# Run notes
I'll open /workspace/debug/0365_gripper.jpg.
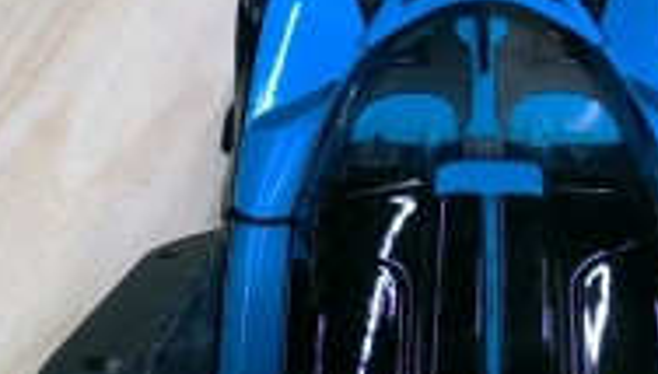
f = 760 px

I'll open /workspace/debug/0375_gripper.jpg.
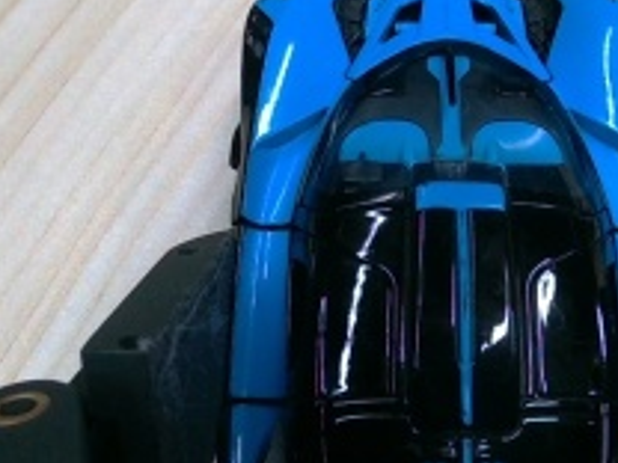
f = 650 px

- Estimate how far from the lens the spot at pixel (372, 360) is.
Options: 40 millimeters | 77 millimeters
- 77 millimeters
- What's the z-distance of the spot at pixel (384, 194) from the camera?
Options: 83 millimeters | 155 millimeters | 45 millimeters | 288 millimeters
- 83 millimeters
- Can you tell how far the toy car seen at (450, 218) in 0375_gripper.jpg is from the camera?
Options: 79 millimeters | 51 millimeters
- 79 millimeters
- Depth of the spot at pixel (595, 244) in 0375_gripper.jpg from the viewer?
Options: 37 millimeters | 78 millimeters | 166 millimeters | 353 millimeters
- 78 millimeters
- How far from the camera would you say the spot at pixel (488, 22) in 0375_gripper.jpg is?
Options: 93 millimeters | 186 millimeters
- 93 millimeters
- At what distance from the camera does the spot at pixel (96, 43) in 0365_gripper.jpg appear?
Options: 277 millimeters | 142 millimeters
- 142 millimeters
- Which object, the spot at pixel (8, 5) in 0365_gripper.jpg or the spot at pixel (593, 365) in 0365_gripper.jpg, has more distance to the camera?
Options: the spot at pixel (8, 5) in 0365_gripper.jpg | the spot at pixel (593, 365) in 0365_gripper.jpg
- the spot at pixel (8, 5) in 0365_gripper.jpg
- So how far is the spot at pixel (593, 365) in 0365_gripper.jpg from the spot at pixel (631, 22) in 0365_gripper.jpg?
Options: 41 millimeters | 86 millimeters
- 41 millimeters
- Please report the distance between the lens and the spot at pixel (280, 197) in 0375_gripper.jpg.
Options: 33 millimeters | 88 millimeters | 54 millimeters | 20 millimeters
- 88 millimeters
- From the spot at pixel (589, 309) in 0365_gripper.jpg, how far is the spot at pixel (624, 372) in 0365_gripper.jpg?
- 7 millimeters.
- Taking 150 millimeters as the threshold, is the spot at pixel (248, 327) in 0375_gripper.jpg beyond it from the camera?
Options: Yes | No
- No
